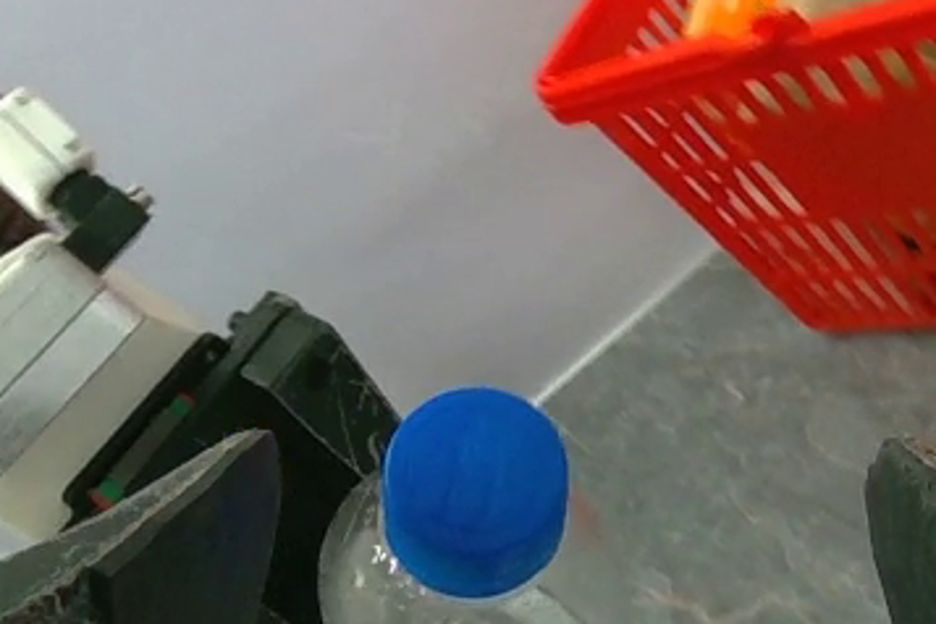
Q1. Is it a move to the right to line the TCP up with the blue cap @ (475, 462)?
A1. No

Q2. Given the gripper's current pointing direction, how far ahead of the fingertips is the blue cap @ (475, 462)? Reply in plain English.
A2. The approach depth from the fingertips to the blue cap @ (475, 462) is about 0.6 centimeters.

